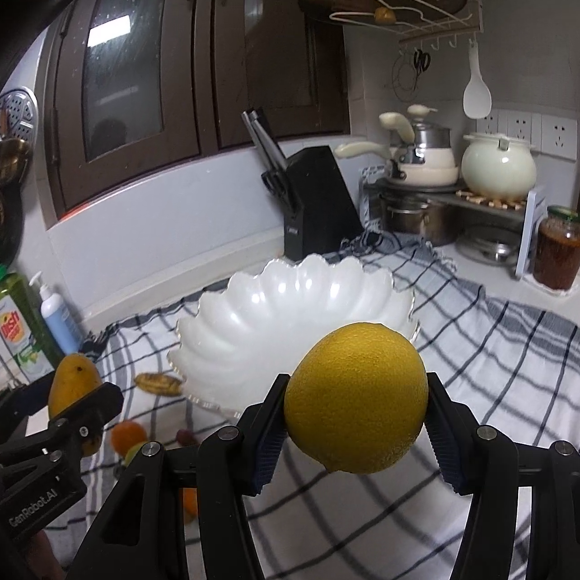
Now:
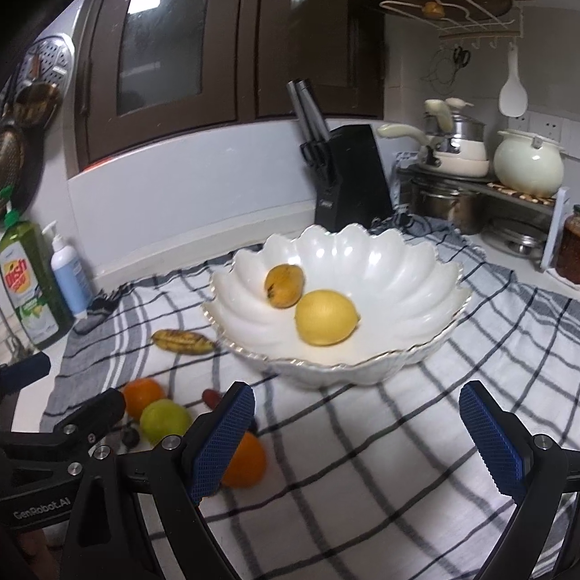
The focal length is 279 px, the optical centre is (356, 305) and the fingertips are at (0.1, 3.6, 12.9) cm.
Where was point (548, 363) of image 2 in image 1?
[514, 387]
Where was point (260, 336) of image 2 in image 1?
[226, 377]
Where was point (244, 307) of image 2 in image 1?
[210, 350]
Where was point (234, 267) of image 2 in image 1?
[199, 310]
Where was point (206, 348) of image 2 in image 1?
[179, 390]
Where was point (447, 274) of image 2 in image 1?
[402, 303]
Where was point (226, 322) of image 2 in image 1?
[191, 369]
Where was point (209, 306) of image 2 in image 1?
[174, 356]
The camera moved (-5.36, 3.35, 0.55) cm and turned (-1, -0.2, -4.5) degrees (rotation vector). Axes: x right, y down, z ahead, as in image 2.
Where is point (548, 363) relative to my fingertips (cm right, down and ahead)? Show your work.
In image 1: (514, 387)
Lens distortion: too large to triangulate
Depth by eye ≈ 26.5 cm
Right of the camera ≈ 22.5 cm
Down from the camera ≈ 6.8 cm
Offset = (right, down, depth) − fingertips = (22.5, 6.8, 26.5) − (0.1, 3.6, 12.9) = (22.4, 3.2, 13.6) cm
Would closing now pinch that exact spot? no
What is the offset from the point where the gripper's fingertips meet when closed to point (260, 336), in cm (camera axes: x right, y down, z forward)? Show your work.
In image 1: (226, 377)
Lens distortion: too large to triangulate
Depth by eye ≈ 29.1 cm
Right of the camera ≈ -10.4 cm
Down from the camera ≈ 3.4 cm
Offset = (right, down, depth) − fingertips = (-10.4, 3.4, 29.1) − (0.1, 3.6, 12.9) = (-10.5, -0.2, 16.2) cm
Would closing now pinch that exact spot? no
